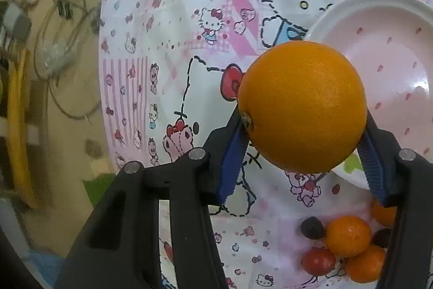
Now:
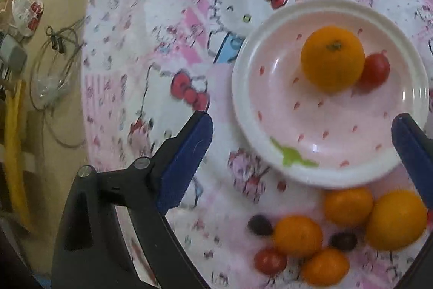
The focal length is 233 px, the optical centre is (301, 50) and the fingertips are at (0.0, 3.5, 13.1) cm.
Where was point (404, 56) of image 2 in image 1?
out of view
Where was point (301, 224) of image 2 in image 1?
[352, 224]
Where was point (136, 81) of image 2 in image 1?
[173, 73]
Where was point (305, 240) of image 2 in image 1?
[354, 240]
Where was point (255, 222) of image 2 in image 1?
[307, 225]
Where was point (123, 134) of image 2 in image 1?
[156, 134]
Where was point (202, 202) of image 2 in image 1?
[255, 209]
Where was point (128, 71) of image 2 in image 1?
[161, 59]
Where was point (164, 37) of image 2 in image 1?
[209, 22]
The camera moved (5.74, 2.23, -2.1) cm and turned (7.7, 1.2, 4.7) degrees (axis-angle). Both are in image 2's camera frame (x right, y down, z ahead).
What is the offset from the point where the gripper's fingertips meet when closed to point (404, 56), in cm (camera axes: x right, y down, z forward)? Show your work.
In image 1: out of view, so can't triangulate
Depth by eye ≈ 24.4 cm
Right of the camera ≈ 11.7 cm
Down from the camera ≈ 0.7 cm
From the fingertips = (right, down, depth) − fingertips = (11.7, 0.7, 24.4) − (0.0, 3.5, 13.1) = (11.7, -2.8, 11.3) cm
Would closing now pinch that exact spot? no
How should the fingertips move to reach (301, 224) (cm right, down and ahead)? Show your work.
In image 1: (352, 224)
Lens distortion: too large to triangulate
Depth by eye ≈ 15.4 cm
Right of the camera ≈ 0.0 cm
Down from the camera ≈ 14.5 cm
From the fingertips = (right, down, depth) − fingertips = (0.0, 14.5, 15.4) − (0.0, 3.5, 13.1) = (0.0, 11.0, 2.3) cm
Would closing now pinch that exact spot? no
